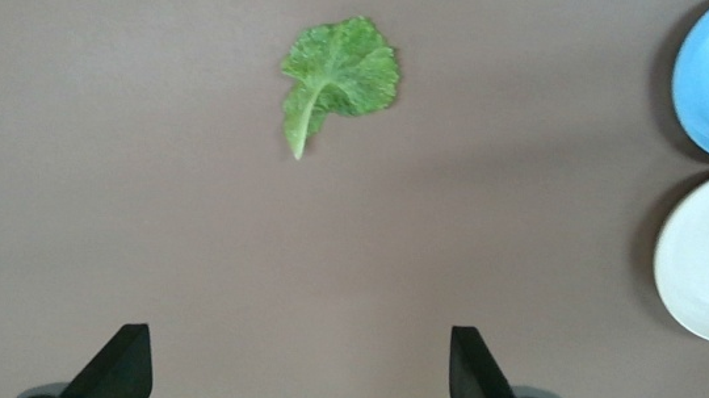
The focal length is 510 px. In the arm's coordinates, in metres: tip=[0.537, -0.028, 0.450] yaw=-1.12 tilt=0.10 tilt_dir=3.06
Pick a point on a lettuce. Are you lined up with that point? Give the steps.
Lettuce: at (342, 65)
Going straight down, the gripper lands at: (342, 150)
Error right in the picture ≈ 0.002 m
Error up in the picture ≈ 0.100 m
Picture right, in the arm's axes = (cos(yaw), sin(yaw)) = (cos(-1.12), sin(-1.12)) = (0.436, -0.900)
Picture up, in the arm's axes = (-sin(yaw), cos(yaw)) = (0.900, 0.436)
Move = error right * picture right + error up * picture up = 0.002 * (0.436, -0.900) + 0.100 * (0.900, 0.436) = (0.091, 0.042) m
New position = tip + move = (0.537, -0.028) + (0.091, 0.042) = (0.628, 0.014) m
Distance to move = sqrt(0.091^2 + 0.042^2) = 0.100 m
Lined up (within 0.02 m)? 0.100 >= 0.02, so no
